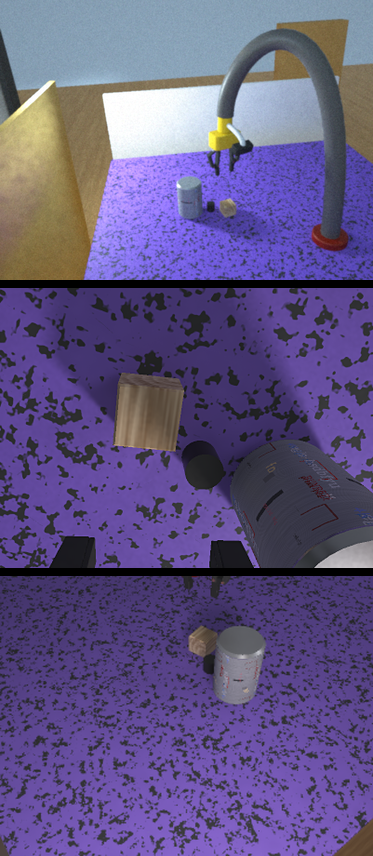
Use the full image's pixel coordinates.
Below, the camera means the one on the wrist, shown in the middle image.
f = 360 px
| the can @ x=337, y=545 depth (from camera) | 6.1 in |
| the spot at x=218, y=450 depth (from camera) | 10.1 in |
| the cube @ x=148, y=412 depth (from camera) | 8.0 in |
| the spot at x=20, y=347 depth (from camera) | 8.6 in |
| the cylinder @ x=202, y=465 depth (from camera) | 9.1 in |
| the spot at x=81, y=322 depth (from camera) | 8.6 in |
